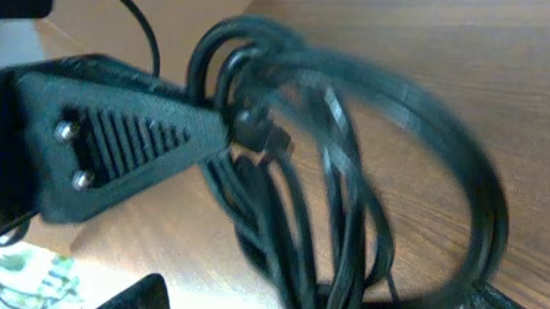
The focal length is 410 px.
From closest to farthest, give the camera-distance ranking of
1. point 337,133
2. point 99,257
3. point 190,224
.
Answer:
1. point 337,133
2. point 190,224
3. point 99,257

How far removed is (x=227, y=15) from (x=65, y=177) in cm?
93.0

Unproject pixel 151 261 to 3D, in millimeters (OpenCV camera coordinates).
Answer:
(-204, 178, 700)

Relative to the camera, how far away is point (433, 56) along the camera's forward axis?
50.1 centimetres

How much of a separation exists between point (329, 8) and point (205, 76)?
0.65m

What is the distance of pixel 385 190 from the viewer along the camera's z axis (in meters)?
0.44

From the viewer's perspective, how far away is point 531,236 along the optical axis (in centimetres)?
31.3

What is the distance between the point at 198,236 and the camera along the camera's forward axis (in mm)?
643

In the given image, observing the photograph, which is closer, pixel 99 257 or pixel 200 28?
pixel 99 257

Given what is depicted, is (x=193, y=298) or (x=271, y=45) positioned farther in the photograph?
(x=193, y=298)

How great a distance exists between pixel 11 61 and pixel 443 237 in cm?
34.6

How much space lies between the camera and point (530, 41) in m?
0.41

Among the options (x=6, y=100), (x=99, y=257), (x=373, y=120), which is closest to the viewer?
(x=6, y=100)

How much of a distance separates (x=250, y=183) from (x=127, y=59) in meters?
0.86

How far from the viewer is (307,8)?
817mm

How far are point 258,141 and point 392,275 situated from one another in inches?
10.94

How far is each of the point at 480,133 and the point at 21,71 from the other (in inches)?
15.15

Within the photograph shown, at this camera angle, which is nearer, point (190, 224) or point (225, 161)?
point (225, 161)

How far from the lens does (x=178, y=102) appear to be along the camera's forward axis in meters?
0.17

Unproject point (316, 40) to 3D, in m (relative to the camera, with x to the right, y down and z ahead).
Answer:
(0.076, -0.205, 0.726)

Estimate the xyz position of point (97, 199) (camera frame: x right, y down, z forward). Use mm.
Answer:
(-72, 19, 175)

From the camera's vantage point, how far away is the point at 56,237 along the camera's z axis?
0.96m

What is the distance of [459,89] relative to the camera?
44.5 cm
